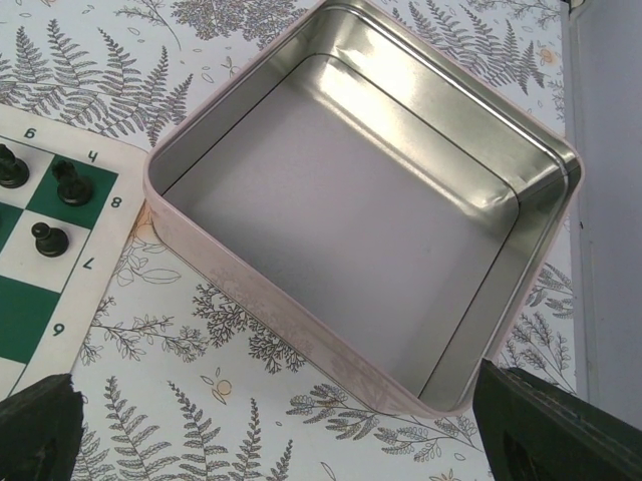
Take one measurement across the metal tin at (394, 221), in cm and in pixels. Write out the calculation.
Real size ≈ 18.6 cm
Edge pixels: (217, 94), (516, 309)
Size in pixels = √((516 − 217)² + (309 − 94)²) = 368 px
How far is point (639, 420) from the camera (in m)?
0.262
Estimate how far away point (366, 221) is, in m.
0.269
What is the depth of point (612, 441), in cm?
6.2
